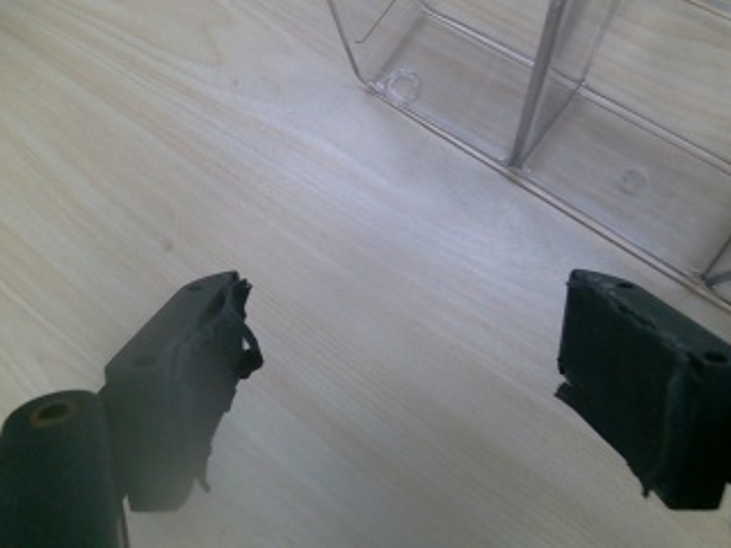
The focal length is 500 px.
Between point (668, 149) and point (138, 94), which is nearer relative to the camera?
point (668, 149)

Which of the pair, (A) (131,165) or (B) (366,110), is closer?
(B) (366,110)

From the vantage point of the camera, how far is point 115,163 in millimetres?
246

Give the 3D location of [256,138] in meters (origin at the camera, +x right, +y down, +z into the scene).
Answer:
(-0.051, -0.063, 0.231)

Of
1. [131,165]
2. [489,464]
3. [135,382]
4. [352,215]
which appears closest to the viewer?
[135,382]

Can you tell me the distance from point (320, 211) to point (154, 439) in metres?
0.158

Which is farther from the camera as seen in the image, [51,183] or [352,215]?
[51,183]

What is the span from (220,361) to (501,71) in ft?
0.593

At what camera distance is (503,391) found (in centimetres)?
19.0

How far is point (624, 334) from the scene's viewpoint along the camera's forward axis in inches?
3.14

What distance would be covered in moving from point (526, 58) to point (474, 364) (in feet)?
0.427

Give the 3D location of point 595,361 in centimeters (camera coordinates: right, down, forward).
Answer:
(4.0, 1.5, 8.7)

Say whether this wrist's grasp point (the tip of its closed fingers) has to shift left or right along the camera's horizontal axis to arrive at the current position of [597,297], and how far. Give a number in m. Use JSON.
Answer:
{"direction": "right", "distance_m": 0.033}

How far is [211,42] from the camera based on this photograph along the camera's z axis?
24.6 cm

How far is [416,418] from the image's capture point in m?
0.195

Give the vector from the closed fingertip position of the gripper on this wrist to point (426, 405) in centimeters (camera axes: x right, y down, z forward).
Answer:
(1.6, 4.5, 8.3)

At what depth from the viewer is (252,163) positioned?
229 millimetres

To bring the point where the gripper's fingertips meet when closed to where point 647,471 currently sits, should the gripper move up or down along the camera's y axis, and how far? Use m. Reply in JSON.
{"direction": "down", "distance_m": 0.024}

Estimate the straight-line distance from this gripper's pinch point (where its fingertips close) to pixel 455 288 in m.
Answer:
0.092

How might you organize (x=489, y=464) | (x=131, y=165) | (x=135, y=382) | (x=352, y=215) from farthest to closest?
(x=131, y=165)
(x=352, y=215)
(x=489, y=464)
(x=135, y=382)

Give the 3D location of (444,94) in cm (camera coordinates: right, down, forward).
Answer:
(3.4, -7.8, 21.5)

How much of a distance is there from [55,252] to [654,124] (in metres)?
0.277

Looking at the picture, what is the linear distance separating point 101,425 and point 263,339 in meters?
0.153

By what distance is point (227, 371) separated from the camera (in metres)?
0.090

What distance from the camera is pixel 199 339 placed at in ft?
0.256

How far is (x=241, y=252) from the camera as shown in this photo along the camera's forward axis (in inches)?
8.78
